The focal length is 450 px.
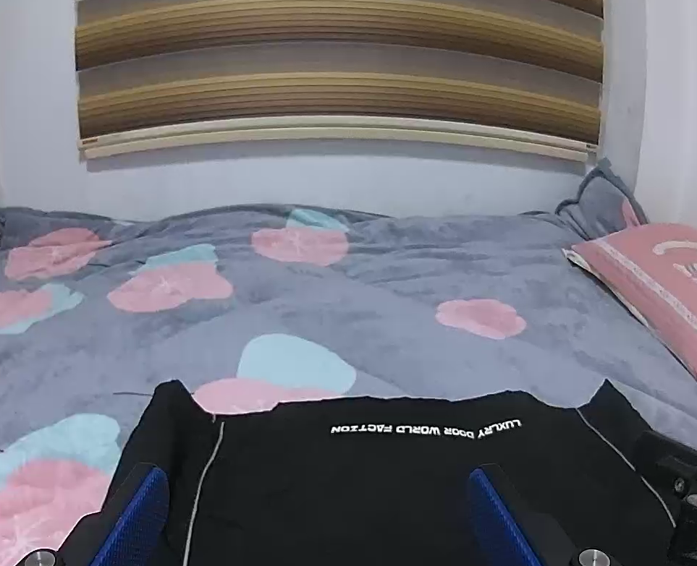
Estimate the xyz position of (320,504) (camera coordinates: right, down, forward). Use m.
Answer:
(-0.019, 0.156, 0.288)

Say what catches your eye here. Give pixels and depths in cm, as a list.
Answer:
- bed (201, 350): 61.0 cm

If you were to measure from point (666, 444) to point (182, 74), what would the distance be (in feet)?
3.688

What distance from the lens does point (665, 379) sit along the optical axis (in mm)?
569

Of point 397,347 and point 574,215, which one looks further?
point 574,215

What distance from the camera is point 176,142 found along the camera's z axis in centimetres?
100.5

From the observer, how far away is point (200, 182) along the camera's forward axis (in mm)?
1085

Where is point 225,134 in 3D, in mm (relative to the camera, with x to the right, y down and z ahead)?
(-291, -366, 1016)

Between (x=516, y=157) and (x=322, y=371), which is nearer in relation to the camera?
(x=322, y=371)

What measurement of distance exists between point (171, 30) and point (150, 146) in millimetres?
303

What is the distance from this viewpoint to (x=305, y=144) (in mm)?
1079

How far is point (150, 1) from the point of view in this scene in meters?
0.867

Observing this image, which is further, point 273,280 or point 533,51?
point 533,51

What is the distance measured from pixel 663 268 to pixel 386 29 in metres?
0.815

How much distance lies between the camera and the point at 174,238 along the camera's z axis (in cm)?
99.7

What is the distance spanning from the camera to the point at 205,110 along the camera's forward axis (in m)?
0.988

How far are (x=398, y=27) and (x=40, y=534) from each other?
1.164 m

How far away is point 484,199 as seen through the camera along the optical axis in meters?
1.179
